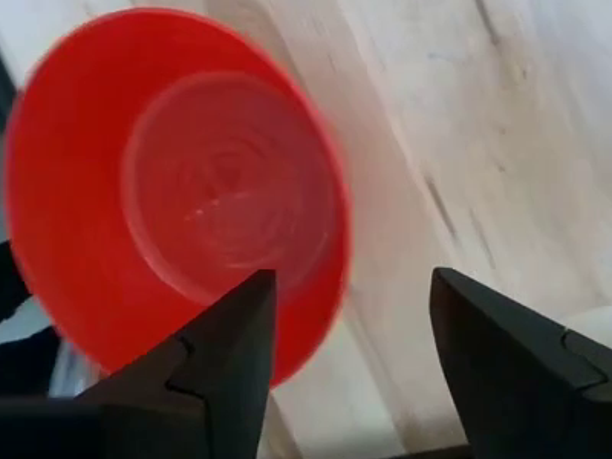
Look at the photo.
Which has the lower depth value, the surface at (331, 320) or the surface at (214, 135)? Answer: surface at (331, 320)
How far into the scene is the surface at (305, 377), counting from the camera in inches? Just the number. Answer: 7.8
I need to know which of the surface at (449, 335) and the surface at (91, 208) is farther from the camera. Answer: surface at (91, 208)
